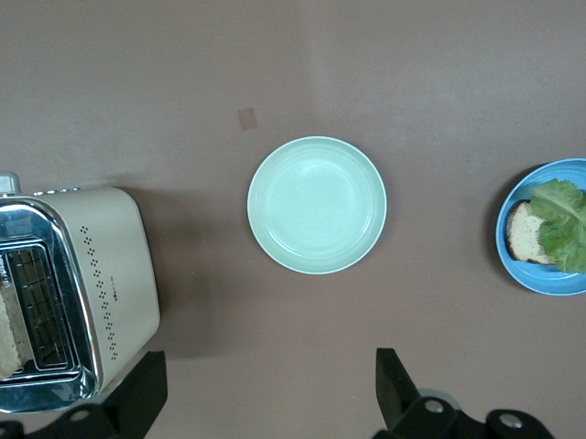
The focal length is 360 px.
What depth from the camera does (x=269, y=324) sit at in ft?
1.869

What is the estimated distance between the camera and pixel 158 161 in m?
0.532

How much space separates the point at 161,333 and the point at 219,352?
100 mm

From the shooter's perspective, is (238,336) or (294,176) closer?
(294,176)

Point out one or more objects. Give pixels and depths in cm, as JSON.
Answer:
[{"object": "plate", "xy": [549, 279], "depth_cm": 52.3}]

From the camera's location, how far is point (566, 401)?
56.8 centimetres

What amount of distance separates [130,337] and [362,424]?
0.402 meters

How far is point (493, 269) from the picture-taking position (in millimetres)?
537

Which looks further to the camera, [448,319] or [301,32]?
[448,319]

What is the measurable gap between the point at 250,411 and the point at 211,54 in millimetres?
570

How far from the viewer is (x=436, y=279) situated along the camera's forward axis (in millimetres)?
544

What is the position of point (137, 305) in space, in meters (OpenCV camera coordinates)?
(-0.218, 0.114, 0.485)

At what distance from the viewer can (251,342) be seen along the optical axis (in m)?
0.577

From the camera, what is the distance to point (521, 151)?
0.505 metres

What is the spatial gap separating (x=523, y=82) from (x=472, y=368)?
17.22 inches

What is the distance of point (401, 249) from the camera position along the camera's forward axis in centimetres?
53.8

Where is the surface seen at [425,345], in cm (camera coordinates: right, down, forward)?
(20.6, 19.5, 56.3)

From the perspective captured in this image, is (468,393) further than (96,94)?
Yes
